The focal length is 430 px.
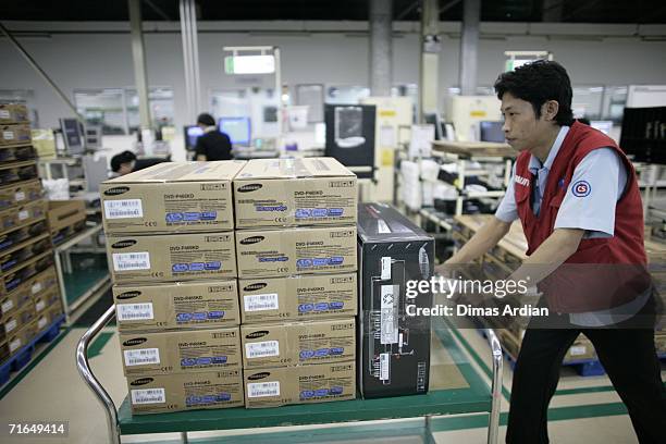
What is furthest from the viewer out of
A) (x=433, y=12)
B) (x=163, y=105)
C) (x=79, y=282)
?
(x=163, y=105)

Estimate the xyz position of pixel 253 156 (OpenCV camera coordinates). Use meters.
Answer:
(-1.29, -1.06, 7.02)

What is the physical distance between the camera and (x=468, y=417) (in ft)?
7.73

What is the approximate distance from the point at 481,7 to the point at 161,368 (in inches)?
420

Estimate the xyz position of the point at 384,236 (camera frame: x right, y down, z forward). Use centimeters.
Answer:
(15, 4, 124)

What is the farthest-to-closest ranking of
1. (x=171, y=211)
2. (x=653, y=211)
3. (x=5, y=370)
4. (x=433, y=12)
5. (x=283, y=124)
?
(x=433, y=12) > (x=283, y=124) > (x=653, y=211) > (x=5, y=370) > (x=171, y=211)

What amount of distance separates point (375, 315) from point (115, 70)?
10570 millimetres

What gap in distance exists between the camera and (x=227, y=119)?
7.29m

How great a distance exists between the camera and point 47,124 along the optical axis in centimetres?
977

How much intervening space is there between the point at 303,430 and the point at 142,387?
112cm

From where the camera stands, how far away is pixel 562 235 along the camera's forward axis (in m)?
1.29

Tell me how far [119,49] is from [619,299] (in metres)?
10.9

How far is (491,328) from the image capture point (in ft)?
4.75

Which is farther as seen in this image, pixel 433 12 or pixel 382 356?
pixel 433 12

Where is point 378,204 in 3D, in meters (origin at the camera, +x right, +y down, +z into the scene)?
(0.17, -0.07, 1.67)

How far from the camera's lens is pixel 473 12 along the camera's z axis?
8.87 meters

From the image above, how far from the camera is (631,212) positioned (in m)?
1.39

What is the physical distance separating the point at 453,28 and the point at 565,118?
394 inches

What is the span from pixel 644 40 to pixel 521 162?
11.9m

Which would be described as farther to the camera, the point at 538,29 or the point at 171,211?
the point at 538,29

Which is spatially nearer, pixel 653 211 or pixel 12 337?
pixel 12 337

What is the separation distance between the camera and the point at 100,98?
9992 mm

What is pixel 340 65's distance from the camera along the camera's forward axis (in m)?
10.1
